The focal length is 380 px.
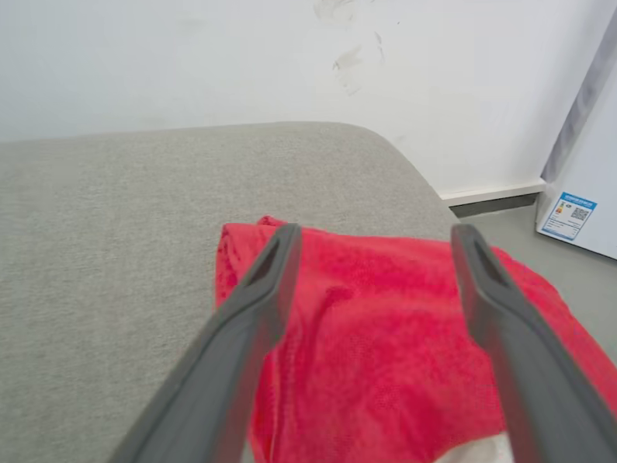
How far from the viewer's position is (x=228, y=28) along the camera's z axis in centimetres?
50.1

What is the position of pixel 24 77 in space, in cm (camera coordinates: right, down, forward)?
(-33.8, -18.5, 49.0)

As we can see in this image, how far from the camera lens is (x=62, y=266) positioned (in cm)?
24.9

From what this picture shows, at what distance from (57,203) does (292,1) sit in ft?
1.241

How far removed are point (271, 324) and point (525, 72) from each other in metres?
0.731

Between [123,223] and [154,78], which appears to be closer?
[123,223]

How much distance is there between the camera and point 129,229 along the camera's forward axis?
0.910ft

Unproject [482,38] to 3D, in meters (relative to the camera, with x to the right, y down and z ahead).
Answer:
(0.282, -0.317, 0.565)

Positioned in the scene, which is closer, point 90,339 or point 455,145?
point 90,339

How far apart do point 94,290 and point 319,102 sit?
447 mm

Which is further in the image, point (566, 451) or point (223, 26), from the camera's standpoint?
point (223, 26)

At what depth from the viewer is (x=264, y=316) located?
0.269 feet

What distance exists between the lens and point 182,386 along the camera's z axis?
6.7cm

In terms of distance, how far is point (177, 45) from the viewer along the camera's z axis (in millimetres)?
503

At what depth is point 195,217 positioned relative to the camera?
0.290 meters

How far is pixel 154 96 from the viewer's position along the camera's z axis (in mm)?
539

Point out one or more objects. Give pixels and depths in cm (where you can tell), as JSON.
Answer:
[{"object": "garment", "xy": [375, 371]}, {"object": "grey fabric-covered tabletop", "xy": [33, 247], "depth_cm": 26.0}, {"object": "small blue-and-white label", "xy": [566, 215]}, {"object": "white wall", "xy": [112, 29], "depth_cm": 47.7}]

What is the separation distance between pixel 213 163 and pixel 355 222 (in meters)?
0.141
